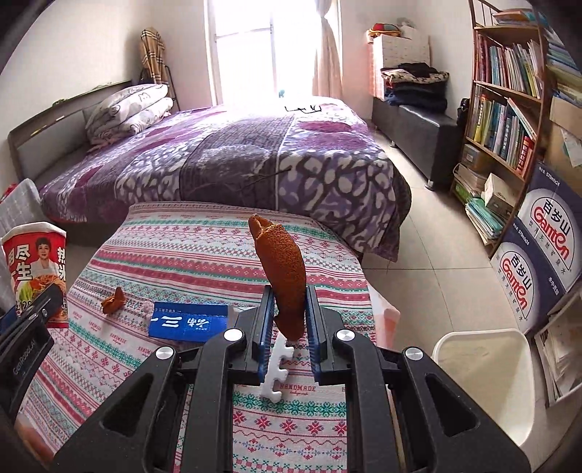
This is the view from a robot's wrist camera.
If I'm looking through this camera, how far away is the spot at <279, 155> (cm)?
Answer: 49.3 cm.
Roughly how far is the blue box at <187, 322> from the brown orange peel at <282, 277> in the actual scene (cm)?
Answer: 19.2 cm.
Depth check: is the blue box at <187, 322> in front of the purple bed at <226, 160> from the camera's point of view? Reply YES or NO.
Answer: YES.
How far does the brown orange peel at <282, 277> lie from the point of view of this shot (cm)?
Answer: 10.9 cm.
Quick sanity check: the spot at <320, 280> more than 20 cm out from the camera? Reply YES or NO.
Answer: YES.
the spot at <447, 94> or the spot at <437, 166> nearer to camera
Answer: The spot at <437, 166>.
